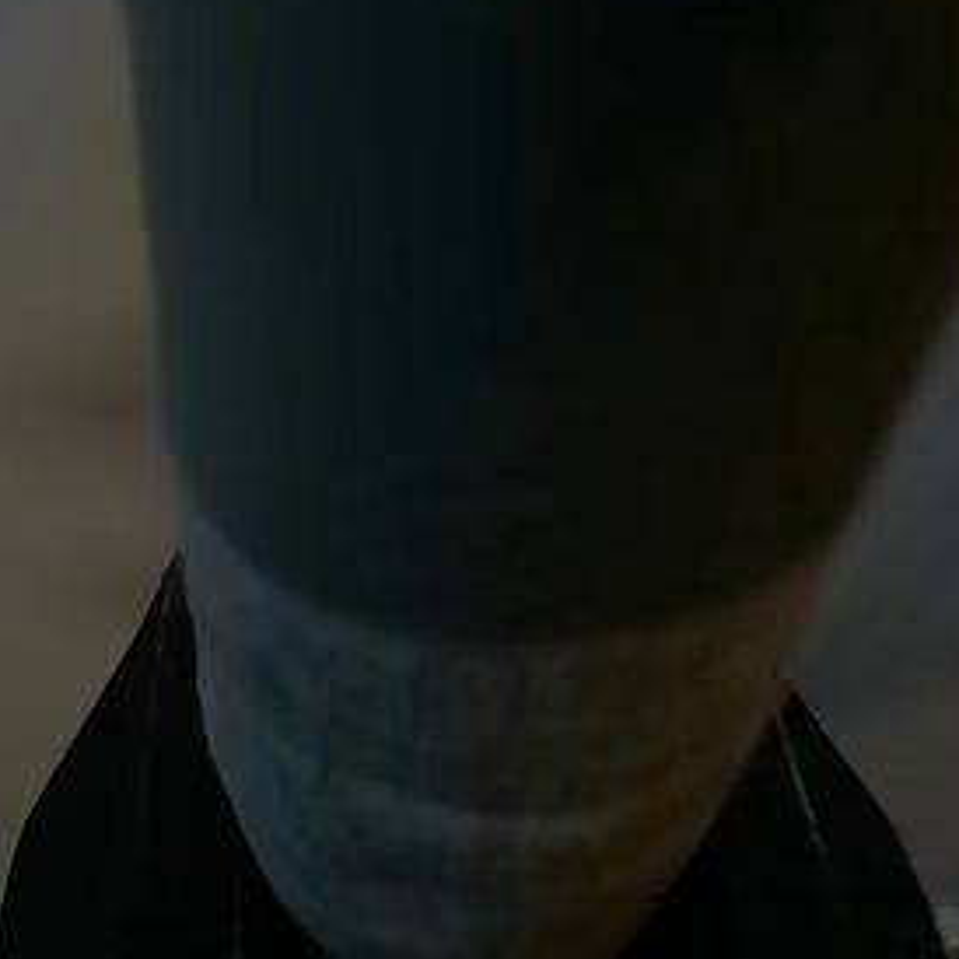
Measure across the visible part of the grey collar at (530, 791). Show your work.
Actual size ≈ 2.3 cm
Edge pixels: (216, 759), (714, 811)
Size in the image = √((714 − 216)² + (811 − 759)²) = 501 px
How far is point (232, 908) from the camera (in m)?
0.065
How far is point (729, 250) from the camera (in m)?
0.049
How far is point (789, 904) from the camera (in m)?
0.066
